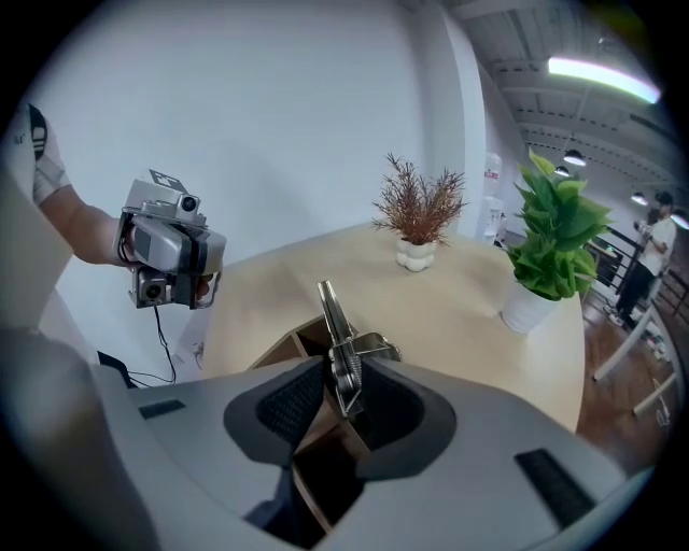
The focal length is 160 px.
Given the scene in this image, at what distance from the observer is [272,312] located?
0.354m

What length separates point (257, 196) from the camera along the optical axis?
59.2cm

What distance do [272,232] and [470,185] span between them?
4.624 feet

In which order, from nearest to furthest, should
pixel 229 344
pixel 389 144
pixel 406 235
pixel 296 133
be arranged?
pixel 229 344 < pixel 406 235 < pixel 296 133 < pixel 389 144

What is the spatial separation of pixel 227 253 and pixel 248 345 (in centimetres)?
52.1

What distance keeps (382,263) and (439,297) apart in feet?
0.670

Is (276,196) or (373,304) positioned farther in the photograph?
(276,196)

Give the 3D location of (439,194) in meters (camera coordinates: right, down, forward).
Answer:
(0.208, -0.177, 0.297)

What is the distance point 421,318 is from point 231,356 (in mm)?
371

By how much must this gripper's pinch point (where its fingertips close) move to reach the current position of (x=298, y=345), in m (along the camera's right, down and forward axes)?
(-0.035, 0.014, 0.040)

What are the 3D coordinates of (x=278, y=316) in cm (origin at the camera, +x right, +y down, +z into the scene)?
(-14.2, 9.0, 33.9)

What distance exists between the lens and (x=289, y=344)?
0.510 feet

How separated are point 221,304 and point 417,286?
0.531 meters

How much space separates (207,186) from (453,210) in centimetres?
81.6

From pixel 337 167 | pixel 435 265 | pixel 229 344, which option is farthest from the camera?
pixel 337 167

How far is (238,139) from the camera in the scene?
450 millimetres

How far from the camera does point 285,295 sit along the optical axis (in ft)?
1.328

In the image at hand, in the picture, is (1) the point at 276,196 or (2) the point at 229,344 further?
(1) the point at 276,196

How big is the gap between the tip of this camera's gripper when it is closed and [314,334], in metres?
0.066

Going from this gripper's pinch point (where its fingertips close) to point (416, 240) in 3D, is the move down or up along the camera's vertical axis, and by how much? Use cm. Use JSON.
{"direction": "up", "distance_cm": 14.3}

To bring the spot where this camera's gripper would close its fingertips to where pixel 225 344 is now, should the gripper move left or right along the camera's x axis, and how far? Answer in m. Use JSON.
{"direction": "left", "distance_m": 0.236}

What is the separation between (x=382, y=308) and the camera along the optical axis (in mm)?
328

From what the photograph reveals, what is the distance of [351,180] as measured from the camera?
77.2cm

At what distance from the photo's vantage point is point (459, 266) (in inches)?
16.61

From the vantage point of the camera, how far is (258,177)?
0.560 m

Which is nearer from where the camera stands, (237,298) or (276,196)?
(237,298)

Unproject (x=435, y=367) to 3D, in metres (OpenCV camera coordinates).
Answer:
(0.139, 0.137, 0.206)
